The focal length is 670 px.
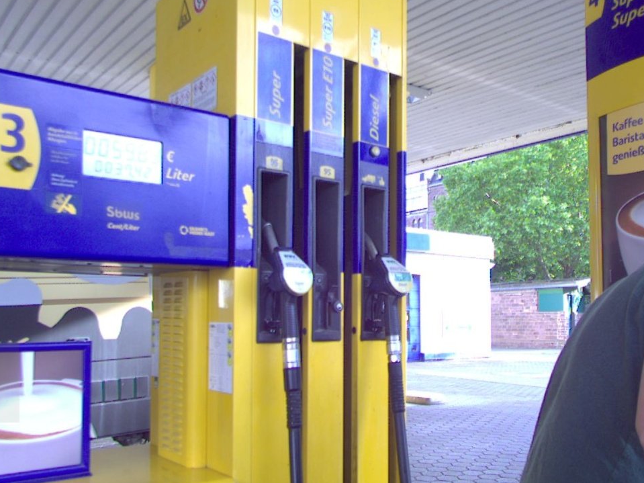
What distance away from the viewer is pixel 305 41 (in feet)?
4.82

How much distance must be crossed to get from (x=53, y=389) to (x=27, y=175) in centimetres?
419

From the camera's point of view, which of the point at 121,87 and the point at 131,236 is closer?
the point at 131,236

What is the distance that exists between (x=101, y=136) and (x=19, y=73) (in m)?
0.26

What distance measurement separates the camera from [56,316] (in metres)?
4.95

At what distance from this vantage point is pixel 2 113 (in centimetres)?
137

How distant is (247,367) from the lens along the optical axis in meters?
19.9

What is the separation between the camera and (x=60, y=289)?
5061 millimetres

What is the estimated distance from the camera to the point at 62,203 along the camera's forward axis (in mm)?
1248

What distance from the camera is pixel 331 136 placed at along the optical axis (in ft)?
5.22

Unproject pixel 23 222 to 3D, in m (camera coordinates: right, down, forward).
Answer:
(-0.59, -0.03, 1.36)

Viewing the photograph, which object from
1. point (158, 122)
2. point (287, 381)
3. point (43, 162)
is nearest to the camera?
point (43, 162)

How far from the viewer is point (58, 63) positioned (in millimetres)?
1321

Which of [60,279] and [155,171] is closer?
[155,171]

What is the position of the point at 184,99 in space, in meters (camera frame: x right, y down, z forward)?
(-0.28, -0.28, 1.42)

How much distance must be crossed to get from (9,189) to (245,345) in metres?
21.0

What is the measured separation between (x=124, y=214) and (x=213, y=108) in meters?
0.33

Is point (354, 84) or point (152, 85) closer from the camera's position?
point (152, 85)

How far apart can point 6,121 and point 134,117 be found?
24 centimetres

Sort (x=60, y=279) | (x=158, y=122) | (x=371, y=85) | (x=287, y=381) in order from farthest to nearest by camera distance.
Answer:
(x=287, y=381) → (x=60, y=279) → (x=371, y=85) → (x=158, y=122)

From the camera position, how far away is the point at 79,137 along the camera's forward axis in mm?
1461

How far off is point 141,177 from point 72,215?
0.15m

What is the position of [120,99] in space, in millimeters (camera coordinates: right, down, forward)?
(-382, -259, 1325)
